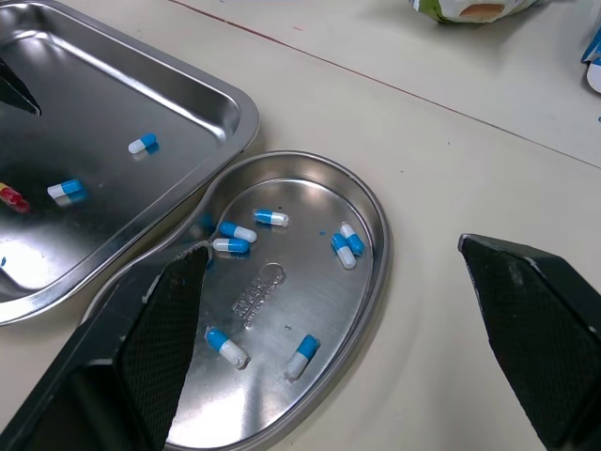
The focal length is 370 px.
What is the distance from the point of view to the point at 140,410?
0.06m

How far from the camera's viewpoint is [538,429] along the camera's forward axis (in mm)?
71

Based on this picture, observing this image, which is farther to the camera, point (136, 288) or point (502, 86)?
point (502, 86)

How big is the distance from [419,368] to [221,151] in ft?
0.54

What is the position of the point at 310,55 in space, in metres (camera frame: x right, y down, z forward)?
(0.007, -0.150, 0.322)

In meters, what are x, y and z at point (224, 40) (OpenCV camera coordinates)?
(-0.072, -0.171, 0.335)

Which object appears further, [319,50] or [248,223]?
[319,50]

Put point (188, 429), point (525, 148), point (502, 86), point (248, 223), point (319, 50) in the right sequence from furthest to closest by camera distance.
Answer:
point (319, 50), point (502, 86), point (525, 148), point (248, 223), point (188, 429)

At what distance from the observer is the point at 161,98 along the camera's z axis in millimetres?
287

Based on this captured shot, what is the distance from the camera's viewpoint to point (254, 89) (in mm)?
291

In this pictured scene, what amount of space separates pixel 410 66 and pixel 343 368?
266 millimetres

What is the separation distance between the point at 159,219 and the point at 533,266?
0.17 metres

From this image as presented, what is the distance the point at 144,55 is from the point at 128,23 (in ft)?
0.32

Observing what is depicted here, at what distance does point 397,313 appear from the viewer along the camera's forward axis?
184 millimetres

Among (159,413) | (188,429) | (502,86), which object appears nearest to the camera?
(159,413)

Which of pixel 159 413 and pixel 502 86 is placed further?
pixel 502 86

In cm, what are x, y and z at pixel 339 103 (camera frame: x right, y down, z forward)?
(2.8, -9.4, 28.2)

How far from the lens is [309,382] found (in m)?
0.17

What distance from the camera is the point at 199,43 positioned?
0.33m

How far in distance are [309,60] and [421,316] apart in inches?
9.37

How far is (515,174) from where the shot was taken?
0.792 ft

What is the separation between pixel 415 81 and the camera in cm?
30.1

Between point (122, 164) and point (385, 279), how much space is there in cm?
18.8
